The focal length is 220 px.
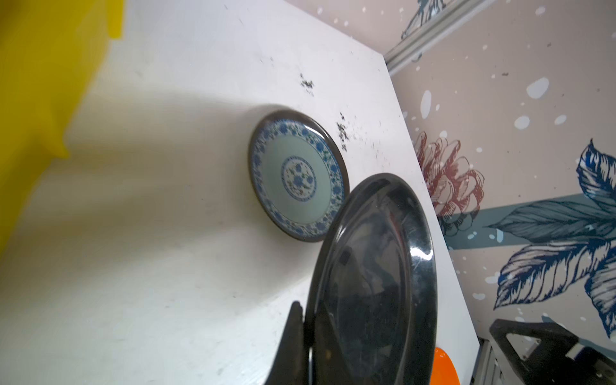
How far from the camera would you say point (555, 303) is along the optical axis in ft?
1.457

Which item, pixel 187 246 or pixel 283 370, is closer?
pixel 283 370

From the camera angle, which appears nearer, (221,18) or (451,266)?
(221,18)

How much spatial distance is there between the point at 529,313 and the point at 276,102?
67.3cm

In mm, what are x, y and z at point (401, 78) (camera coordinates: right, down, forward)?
(269, -292, 616)

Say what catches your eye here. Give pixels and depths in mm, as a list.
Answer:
- teal patterned plate (296,172): 267 mm

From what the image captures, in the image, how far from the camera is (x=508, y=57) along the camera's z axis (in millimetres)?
450

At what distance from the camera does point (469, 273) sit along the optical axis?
0.555m

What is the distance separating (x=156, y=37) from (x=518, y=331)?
16.84 inches

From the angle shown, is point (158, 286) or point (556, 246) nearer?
point (158, 286)

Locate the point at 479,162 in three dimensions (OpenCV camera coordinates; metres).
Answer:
(0.405, -0.057, 0.506)

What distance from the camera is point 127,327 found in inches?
5.53

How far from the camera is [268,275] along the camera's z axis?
211 mm

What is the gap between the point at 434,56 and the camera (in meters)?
0.550

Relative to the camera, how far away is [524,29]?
16.88 inches

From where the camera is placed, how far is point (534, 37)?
1.377 ft

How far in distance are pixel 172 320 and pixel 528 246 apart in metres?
0.651

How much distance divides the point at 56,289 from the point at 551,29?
74.4 cm
